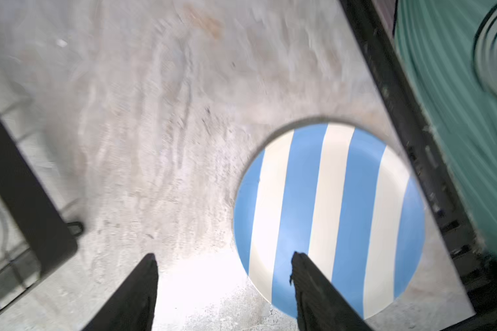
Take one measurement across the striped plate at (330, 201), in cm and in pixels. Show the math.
Real size ≈ 21.4 cm
Edges: (233, 218), (424, 221)
Size in the image = √((424 − 233)² + (221 − 218)²) = 191 px
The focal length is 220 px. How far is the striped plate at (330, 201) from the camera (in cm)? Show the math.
Depth = focal length × real size / size in the image = 220 × 21.4 / 191 = 24.6 cm
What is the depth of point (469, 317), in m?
0.252
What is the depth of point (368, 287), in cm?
25.1
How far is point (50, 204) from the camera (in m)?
0.222
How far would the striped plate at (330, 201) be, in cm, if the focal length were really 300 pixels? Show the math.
Depth = focal length × real size / size in the image = 300 × 21.4 / 191 = 33.6 cm
